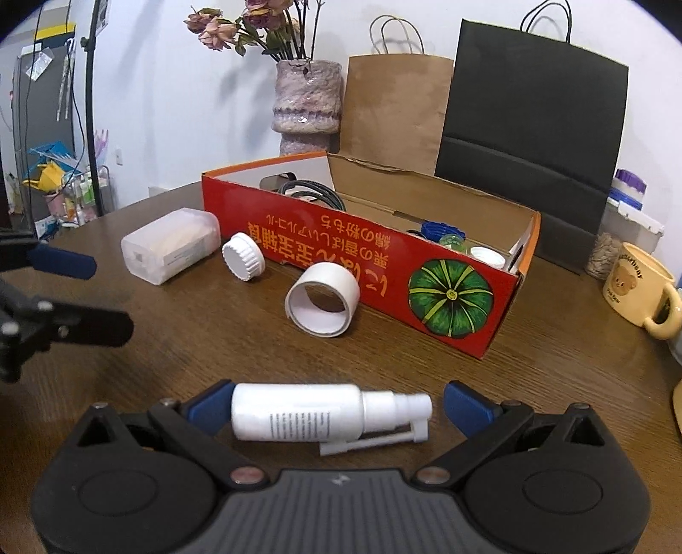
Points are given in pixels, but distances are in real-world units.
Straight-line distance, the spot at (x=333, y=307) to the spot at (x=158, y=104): 118.0 centimeters.
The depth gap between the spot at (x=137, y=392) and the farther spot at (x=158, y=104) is 68.8 centimeters.
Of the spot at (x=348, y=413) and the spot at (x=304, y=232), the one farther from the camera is the spot at (x=304, y=232).
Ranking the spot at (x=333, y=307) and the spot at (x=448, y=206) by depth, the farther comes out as the spot at (x=448, y=206).
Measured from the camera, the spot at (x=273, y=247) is 28.3 centimeters away.
